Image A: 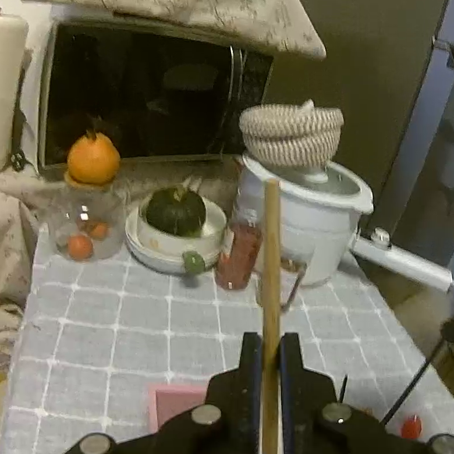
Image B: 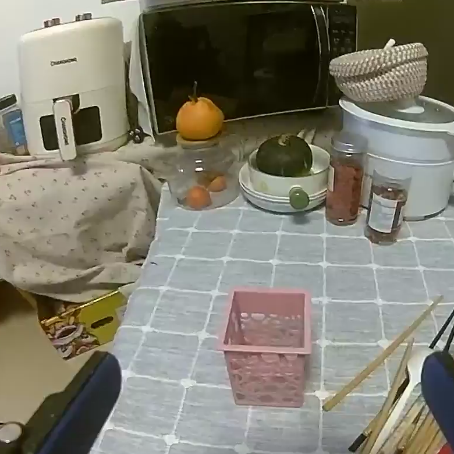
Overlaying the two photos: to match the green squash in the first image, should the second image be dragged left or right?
Left
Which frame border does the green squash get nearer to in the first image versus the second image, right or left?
Left
